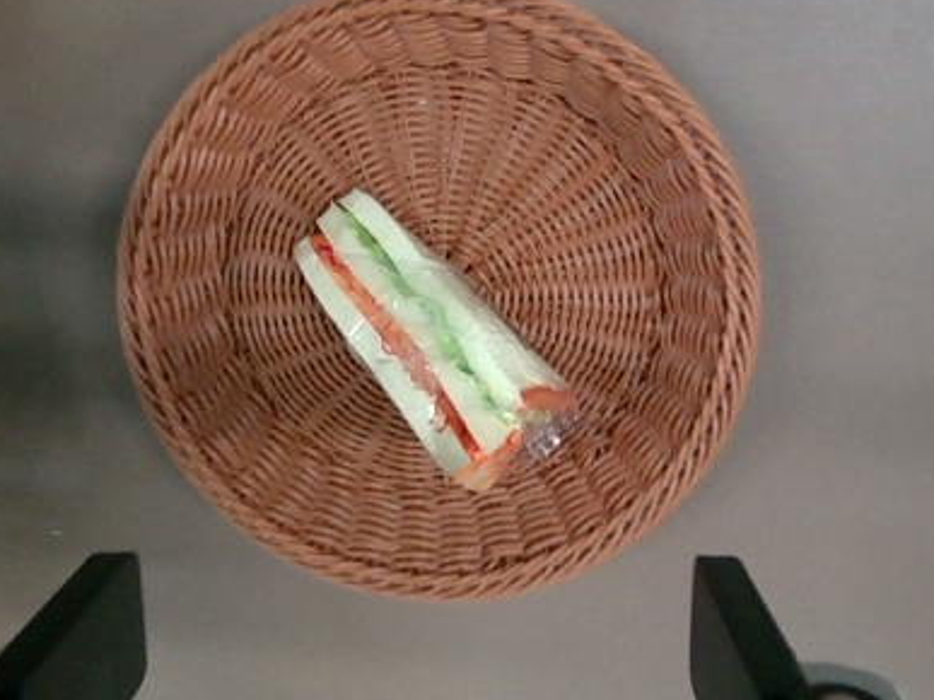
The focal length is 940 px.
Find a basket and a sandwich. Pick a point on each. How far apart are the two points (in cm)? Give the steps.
Basket: at (512, 129), depth ≈ 44.5 cm
Sandwich: at (479, 399), depth ≈ 36.7 cm
Difference in the image plane ≈ 11.8 cm
Depth difference = 44.5 − 36.7 = 7.8 cm
Total distance = √(difference in the image plane² + depth difference²) = √(11.8² + 7.8²) = 14.1 cm
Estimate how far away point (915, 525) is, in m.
0.502
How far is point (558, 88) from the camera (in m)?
0.436
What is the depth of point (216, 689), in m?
0.539
